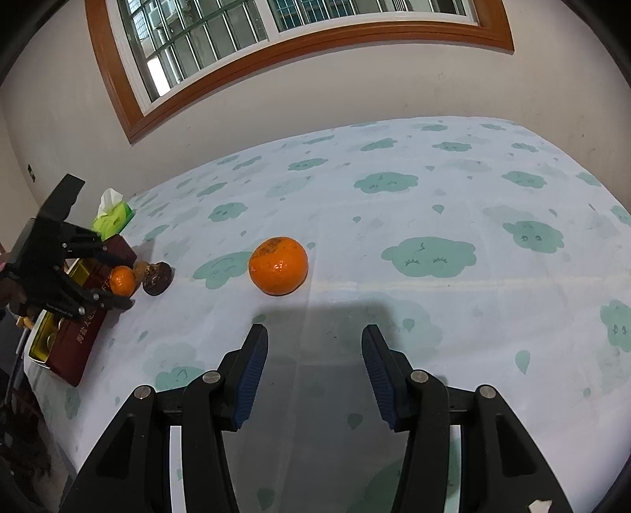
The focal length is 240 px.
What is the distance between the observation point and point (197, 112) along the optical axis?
2.200 ft

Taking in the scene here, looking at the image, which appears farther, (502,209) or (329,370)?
(502,209)

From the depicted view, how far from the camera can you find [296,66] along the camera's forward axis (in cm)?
53.7

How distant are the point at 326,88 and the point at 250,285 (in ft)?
2.211

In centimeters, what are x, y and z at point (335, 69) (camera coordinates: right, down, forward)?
(6.2, -57.4, 52.8)

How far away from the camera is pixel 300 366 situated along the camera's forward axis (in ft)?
0.431

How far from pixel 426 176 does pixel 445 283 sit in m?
0.157

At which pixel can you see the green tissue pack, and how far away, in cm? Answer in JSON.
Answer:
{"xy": [112, 216], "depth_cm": 44.2}

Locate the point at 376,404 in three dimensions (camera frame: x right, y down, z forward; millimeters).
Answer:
(31, 68, 105)

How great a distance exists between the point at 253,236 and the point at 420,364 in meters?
0.193

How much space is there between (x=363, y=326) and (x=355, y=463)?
7.9 cm

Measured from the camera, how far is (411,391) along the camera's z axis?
0.221 feet

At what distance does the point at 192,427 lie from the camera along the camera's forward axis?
0.051m

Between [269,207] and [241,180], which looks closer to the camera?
[269,207]

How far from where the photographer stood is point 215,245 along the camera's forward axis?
0.253 m

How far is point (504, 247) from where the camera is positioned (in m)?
0.145

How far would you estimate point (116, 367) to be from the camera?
160 millimetres

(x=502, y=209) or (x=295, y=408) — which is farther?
(x=502, y=209)
